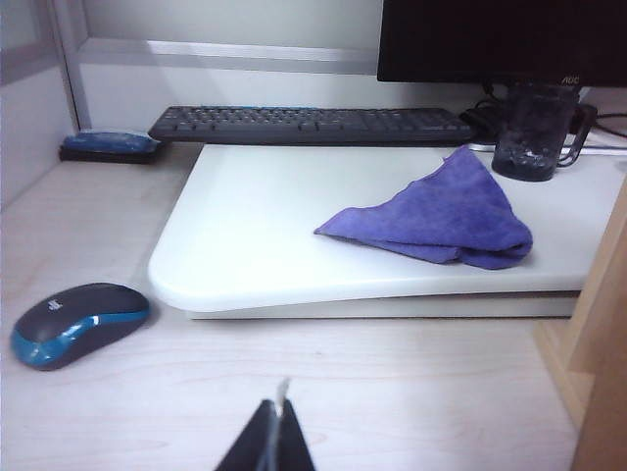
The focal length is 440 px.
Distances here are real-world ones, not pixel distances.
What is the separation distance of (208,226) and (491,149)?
0.417 metres

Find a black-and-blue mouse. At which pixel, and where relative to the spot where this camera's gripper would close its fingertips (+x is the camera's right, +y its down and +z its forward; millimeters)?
(73,322), offset (-169, 24, 226)

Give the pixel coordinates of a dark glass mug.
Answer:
(534, 132)

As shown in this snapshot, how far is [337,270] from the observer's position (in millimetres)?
356

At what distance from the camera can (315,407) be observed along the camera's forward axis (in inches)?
12.14

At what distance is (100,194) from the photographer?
57.5 cm

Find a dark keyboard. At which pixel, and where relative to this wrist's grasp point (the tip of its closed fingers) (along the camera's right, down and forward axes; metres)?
(309, 124), offset (-0.009, -0.198, 0.538)

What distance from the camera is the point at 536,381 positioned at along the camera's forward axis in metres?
0.341

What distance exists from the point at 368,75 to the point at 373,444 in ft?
1.899

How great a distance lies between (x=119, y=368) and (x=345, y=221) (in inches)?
8.15

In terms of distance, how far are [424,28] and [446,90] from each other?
0.162m

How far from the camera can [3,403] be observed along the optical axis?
29.6 cm

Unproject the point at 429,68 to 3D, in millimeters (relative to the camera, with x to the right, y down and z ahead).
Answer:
(148, -231, 614)

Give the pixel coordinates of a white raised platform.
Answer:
(246, 236)

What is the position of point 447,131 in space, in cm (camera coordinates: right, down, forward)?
(17.6, -14.7, 62.4)

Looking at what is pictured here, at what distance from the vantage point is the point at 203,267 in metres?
0.350

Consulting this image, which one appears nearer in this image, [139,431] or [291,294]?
[139,431]

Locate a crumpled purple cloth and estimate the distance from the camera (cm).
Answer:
(436, 221), 37.0 cm

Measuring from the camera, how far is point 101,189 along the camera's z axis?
586 mm

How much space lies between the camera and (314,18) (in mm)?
697

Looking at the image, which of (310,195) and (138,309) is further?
(310,195)
